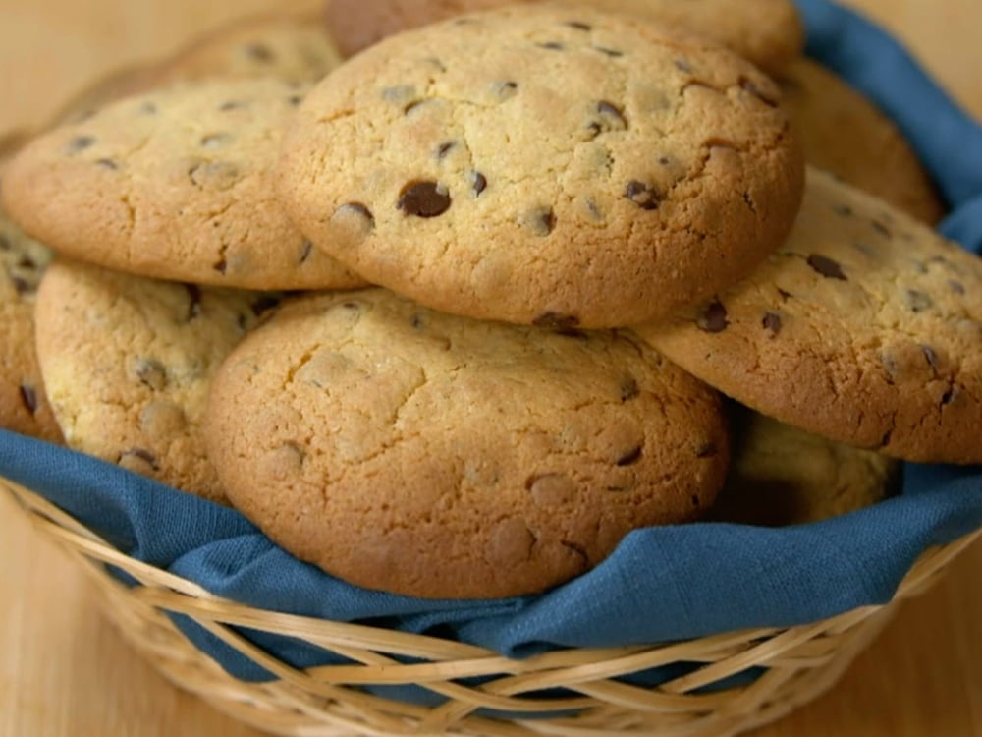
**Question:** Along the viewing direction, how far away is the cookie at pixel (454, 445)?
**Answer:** 28.8 cm

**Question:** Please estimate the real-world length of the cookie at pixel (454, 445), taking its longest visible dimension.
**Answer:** 8.3 cm

